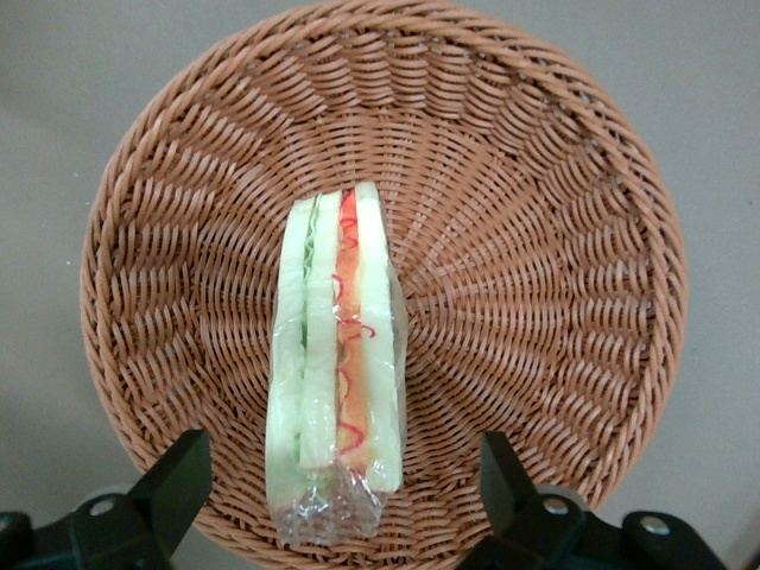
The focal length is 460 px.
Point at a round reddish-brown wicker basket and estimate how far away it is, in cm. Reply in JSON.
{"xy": [534, 238], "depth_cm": 25.2}
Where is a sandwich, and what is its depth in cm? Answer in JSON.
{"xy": [339, 356], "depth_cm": 18.0}
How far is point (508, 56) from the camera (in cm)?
19.8
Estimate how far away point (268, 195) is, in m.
0.255
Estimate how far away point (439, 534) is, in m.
0.253
